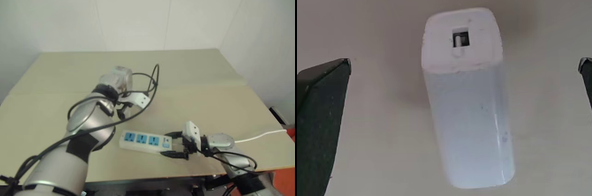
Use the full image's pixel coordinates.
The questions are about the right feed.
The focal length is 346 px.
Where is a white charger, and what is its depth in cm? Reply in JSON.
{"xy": [467, 97], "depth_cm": 9.1}
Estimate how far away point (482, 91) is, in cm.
9.1
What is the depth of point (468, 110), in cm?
9.3
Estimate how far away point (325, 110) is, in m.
0.082
